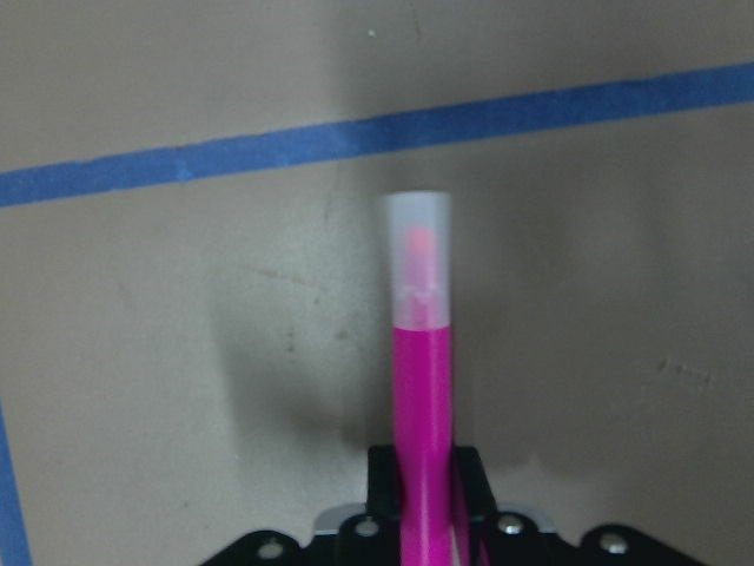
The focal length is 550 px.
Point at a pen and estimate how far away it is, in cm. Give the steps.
Location: (417, 215)
Edge pixels: (394, 379), (451, 378)
Apparent size = sqrt((451 - 394)^2 + (379 - 378)^2) = 57 px
Actual size ≈ 1.5 cm
Depth = focal length * actual size / apparent size = 550 * 1.5 / 57 = 14.5 cm
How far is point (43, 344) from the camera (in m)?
0.161
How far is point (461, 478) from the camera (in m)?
0.137
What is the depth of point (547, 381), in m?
0.155
